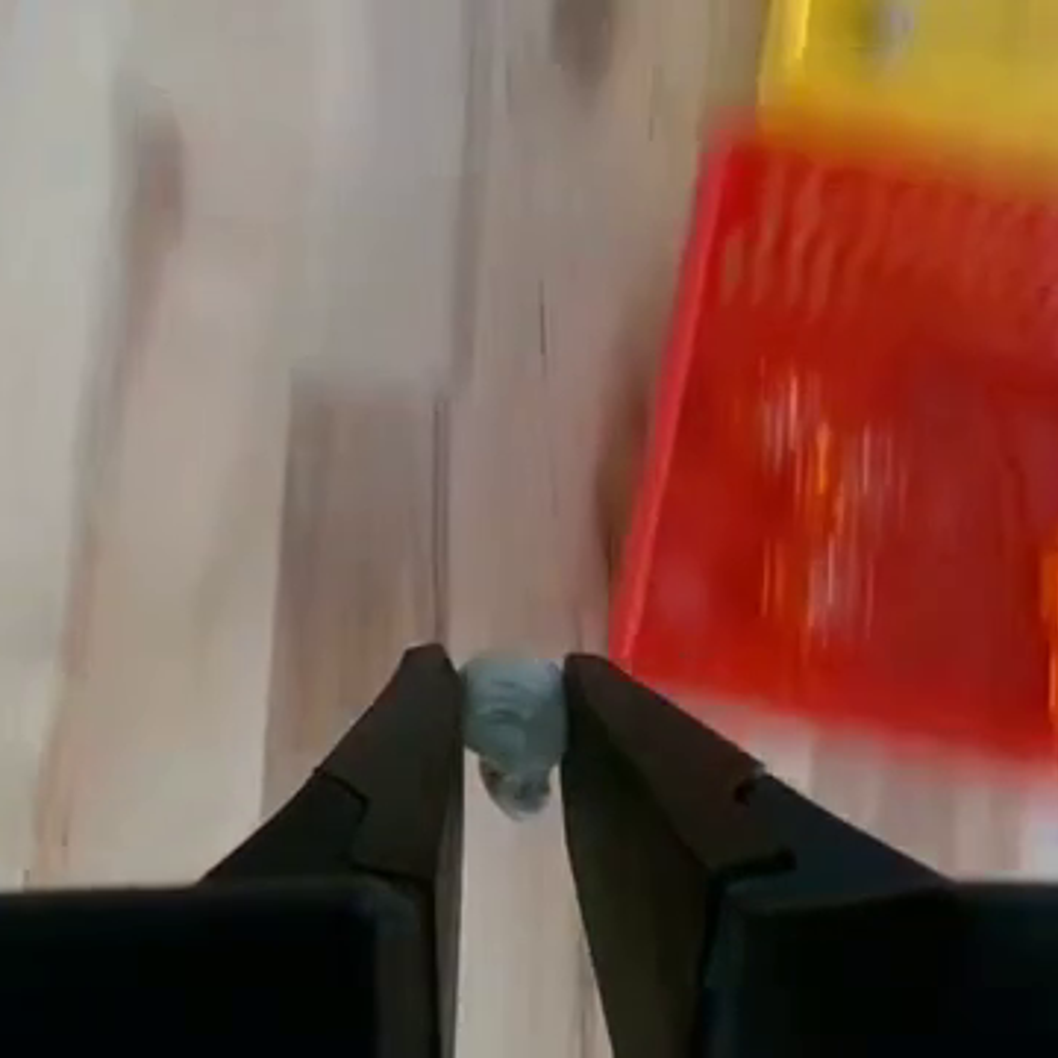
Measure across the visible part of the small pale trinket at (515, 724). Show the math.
Real span: about 1.8 cm
Endpoints: (512, 652), (519, 817)
Span in the image = sqrt((519 - 512)^2 + (817 - 652)^2) = 165 px
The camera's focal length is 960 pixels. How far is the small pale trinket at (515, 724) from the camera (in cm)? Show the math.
Distance = focal length * real span / span in the image = 960 * 1.8 / 165 = 10.5 cm
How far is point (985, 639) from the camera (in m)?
0.23
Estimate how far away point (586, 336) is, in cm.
23.6
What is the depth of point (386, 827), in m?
0.07
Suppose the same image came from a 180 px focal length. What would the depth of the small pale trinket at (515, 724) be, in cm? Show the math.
Distance = focal length * real span / span in the image = 180 * 1.8 / 165 = 2.0 cm
